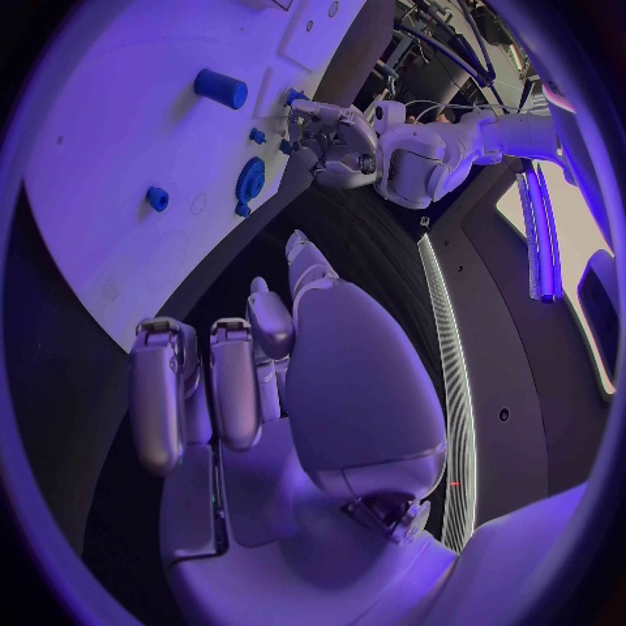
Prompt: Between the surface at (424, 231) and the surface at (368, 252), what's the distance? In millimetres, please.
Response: 2095 mm.

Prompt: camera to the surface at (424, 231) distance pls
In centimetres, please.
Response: 257.2 cm.

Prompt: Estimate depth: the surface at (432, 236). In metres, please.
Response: 2.467 m.

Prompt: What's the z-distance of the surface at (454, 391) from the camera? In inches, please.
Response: 46.0 in.

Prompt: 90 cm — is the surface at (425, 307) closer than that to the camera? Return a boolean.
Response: False

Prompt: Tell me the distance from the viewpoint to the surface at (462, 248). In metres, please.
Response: 1.756 m.

